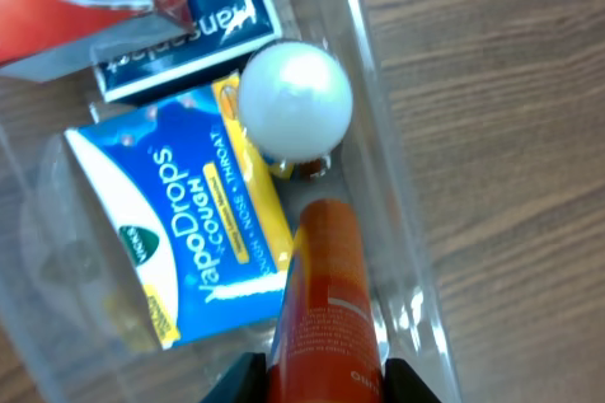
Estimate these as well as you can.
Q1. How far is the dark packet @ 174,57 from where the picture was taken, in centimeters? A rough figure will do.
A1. ~16 cm

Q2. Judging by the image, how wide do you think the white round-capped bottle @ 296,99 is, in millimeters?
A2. ~29 mm

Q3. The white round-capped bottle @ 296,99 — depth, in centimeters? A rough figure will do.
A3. ~10 cm

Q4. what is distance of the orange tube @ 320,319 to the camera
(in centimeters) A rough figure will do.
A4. ~10 cm

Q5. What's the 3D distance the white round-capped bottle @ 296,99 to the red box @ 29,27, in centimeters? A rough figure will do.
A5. ~10 cm

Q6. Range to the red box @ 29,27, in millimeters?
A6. ~137 mm

